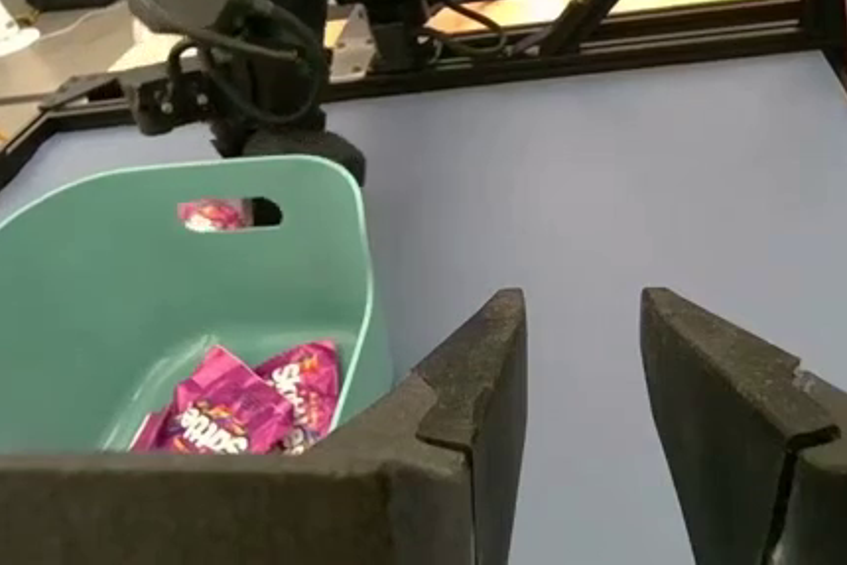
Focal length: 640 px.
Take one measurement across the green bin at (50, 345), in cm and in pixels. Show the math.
Real size ≈ 14.0 cm
Edge pixels: (89, 179), (138, 426)
Size in the image = √((138 − 89)² + (426 − 179)²) = 252 px
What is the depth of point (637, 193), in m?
0.436
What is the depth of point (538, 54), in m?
0.566
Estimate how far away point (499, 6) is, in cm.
65.9
